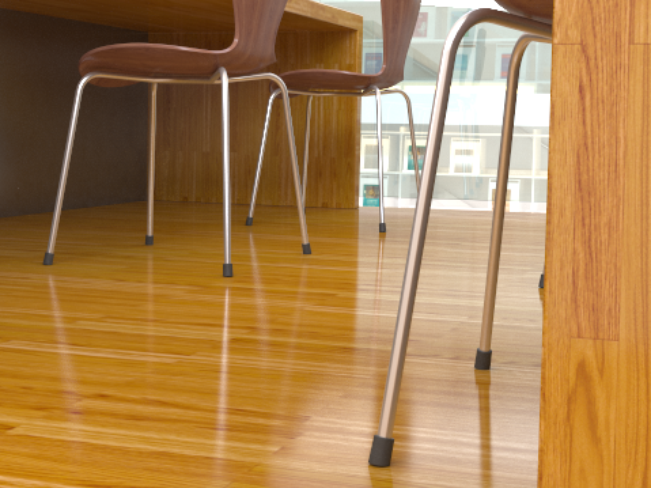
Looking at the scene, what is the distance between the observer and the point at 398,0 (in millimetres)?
3063

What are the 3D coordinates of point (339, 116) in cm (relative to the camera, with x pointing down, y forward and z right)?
(-40, 377, 4)

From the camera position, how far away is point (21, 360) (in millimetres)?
1334

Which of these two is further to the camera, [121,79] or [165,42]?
[165,42]

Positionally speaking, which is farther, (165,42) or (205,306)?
(165,42)

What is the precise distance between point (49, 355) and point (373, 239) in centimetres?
150

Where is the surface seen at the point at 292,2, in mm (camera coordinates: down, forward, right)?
(-639, 3167, -86)

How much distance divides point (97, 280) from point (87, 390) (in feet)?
2.71

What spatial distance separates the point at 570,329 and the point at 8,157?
2794 mm

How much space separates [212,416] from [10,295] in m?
0.81

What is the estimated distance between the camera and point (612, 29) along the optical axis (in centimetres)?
61

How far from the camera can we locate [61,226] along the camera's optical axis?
2994 mm

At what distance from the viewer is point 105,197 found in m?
3.74

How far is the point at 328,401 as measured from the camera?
1.17m

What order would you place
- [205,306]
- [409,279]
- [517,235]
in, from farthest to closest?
1. [517,235]
2. [205,306]
3. [409,279]

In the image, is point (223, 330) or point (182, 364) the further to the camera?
point (223, 330)

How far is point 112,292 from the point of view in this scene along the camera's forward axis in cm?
187

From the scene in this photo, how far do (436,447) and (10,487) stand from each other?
350mm

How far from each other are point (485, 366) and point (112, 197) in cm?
260

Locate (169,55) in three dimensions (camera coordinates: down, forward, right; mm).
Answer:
(-335, 2122, -277)

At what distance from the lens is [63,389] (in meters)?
1.20

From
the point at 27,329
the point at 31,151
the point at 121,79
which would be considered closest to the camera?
the point at 27,329

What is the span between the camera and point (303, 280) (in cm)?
206
